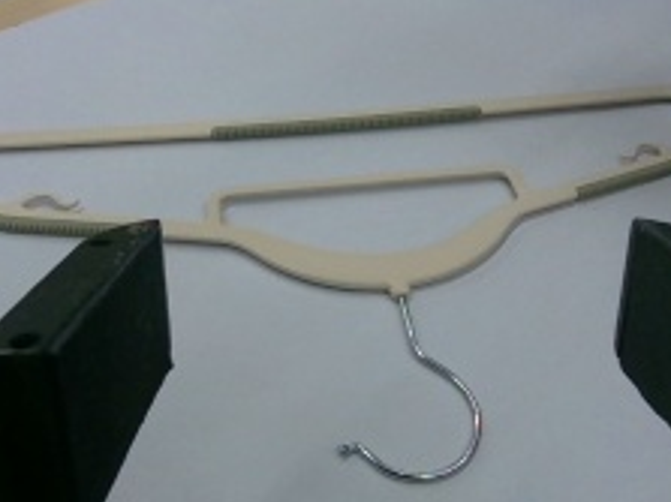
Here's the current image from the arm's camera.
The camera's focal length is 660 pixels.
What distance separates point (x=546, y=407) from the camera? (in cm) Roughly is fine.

From where the picture was taken, point (x=546, y=407) is about 24 cm away.

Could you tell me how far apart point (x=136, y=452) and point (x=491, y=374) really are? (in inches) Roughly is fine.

A straight line from point (x=136, y=452) to point (x=491, y=374) would be 5 in long.

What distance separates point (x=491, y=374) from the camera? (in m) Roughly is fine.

In this image, the depth of point (x=491, y=374) is roughly 0.25 m.

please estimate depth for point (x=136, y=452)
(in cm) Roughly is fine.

Point (x=136, y=452) is at a depth of 23 cm.

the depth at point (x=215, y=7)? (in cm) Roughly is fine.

Point (x=215, y=7) has a depth from the camera of 46 cm.

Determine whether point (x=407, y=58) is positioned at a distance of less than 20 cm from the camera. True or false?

False.

